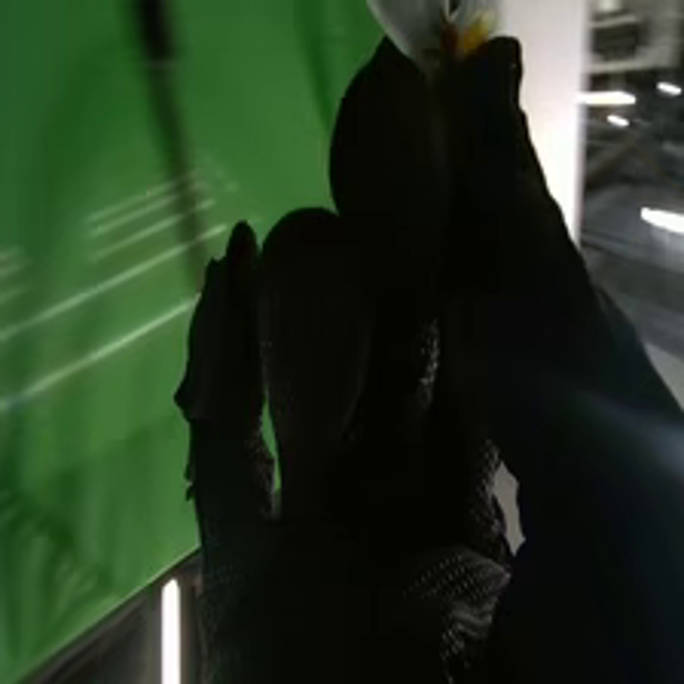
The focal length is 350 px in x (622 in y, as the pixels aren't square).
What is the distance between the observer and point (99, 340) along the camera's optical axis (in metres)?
1.093

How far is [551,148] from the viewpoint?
240.6 cm

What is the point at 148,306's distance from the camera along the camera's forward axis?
114.4 centimetres

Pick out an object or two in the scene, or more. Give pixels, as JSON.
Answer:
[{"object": "white-and-yellow flower", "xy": [444, 22]}]

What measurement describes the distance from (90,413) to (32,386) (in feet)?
0.498

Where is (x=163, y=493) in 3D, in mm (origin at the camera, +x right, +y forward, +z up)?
(-684, 1290, -325)

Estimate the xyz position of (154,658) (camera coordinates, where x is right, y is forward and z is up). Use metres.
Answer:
(-1.092, 1.954, -1.024)

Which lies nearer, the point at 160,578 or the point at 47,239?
the point at 47,239

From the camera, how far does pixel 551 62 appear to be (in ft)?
7.397

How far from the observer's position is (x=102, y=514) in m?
1.196

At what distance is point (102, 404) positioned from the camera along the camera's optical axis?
1.133 meters

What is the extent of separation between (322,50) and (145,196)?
651 millimetres

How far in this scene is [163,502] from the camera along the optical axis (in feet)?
4.251

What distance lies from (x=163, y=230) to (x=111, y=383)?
33.6cm

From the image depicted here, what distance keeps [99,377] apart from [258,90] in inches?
29.23

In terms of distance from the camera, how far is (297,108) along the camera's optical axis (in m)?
1.221
